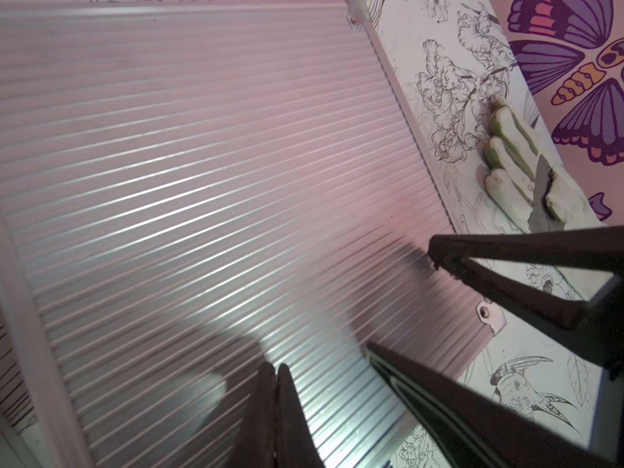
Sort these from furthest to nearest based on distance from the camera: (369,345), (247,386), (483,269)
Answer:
(483,269)
(369,345)
(247,386)

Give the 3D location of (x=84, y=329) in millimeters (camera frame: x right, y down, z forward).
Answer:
(-69, 27, 70)

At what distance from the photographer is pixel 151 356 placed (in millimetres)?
79

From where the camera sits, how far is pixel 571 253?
0.368ft

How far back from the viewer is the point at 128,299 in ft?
0.255

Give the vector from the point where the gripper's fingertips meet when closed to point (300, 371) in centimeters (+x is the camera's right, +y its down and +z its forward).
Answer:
(0.9, 0.1, 0.8)

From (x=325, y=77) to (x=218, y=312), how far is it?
0.122 meters

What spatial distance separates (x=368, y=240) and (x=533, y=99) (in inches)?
19.62

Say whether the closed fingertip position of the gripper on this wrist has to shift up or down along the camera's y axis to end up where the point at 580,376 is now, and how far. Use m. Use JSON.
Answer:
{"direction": "down", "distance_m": 0.100}

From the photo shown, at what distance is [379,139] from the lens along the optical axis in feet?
0.502

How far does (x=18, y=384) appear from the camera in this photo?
10.0 centimetres

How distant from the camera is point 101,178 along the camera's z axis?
3.10 inches

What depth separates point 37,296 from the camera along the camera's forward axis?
0.215 feet

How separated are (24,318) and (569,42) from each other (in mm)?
621

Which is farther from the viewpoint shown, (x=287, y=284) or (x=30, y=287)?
(x=287, y=284)

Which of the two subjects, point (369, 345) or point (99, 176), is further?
point (369, 345)

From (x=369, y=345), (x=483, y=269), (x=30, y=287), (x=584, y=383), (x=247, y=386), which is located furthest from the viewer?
(x=584, y=383)

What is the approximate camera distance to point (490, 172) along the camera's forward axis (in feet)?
1.048

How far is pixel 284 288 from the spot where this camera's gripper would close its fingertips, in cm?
3.1

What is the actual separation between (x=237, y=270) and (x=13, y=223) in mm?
69

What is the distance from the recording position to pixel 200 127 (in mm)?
99

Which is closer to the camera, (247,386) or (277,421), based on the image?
(277,421)

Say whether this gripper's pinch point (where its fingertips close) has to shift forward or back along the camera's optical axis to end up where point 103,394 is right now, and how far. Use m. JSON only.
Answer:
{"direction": "back", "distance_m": 0.025}

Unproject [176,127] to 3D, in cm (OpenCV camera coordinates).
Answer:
(-5.3, -3.8, 9.4)

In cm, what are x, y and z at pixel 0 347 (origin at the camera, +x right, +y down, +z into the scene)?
(-13.9, 4.8, 9.9)

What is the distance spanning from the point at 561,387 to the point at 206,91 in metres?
0.425

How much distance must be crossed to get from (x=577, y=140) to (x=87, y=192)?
1.979 ft
